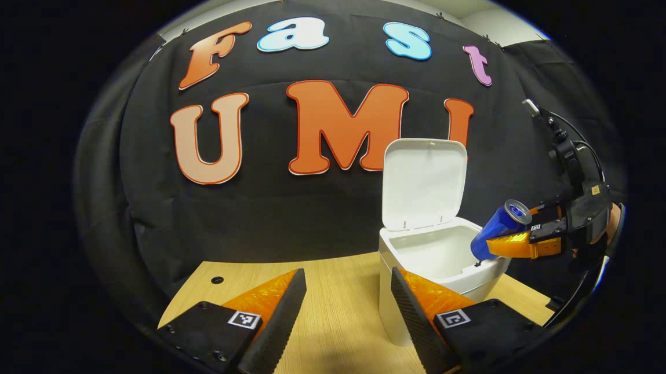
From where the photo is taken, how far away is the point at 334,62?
42.9 cm

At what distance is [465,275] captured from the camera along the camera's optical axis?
16.3 cm

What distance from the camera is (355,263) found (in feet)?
2.022

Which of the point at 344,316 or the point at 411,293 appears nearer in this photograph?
the point at 411,293

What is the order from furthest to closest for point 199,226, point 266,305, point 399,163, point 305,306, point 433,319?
point 199,226 → point 305,306 → point 399,163 → point 266,305 → point 433,319

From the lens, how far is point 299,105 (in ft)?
1.521

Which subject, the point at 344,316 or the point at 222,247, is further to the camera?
the point at 222,247

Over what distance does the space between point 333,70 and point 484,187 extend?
824mm

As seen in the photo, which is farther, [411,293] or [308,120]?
[308,120]

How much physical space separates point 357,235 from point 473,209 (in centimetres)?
56.8

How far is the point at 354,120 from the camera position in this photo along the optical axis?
0.500 meters

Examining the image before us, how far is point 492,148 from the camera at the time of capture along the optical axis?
0.589m

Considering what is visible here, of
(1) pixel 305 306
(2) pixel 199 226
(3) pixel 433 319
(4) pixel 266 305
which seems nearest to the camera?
(3) pixel 433 319

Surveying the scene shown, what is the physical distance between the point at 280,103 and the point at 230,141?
0.189m

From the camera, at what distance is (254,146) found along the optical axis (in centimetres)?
48.8

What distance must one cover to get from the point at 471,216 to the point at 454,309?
856 mm

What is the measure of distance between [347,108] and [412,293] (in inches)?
20.23

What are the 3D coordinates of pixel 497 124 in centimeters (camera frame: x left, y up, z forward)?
(-74.8, 34.3, 55.3)

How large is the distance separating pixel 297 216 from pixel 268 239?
15.0cm

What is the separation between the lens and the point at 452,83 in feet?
1.575

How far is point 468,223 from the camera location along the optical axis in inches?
12.01

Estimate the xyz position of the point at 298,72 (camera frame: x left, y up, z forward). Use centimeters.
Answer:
(10.6, 37.0, 42.9)

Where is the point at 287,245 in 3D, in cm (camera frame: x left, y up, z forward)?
(16.4, -23.1, 61.1)
